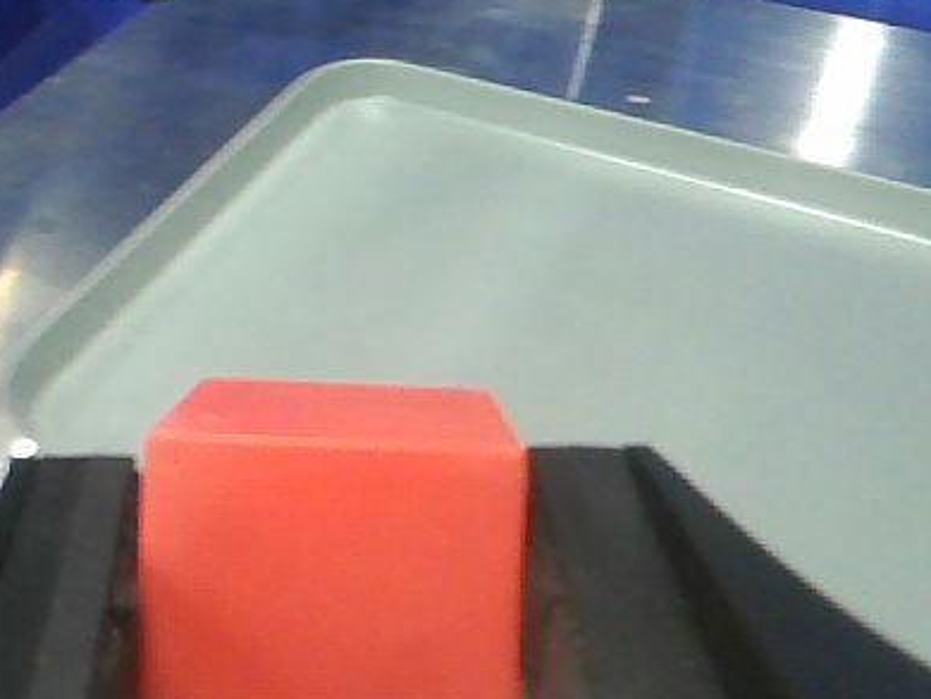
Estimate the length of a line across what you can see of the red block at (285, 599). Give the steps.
True size ~ 3.3 cm
Edge pixels: (135, 594), (524, 609)
Size in pixels = sqrt((524 - 135)**2 + (609 - 594)**2) = 389 px
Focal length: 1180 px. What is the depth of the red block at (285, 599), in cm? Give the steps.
Depth = focal length * true size / size in pixels = 1180 * 3.3 / 389 = 10.0 cm
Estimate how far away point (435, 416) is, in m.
0.110
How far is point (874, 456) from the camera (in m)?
0.350
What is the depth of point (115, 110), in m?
0.523
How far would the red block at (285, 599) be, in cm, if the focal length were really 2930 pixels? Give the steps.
Depth = focal length * true size / size in pixels = 2930 * 3.3 / 389 = 24.9 cm
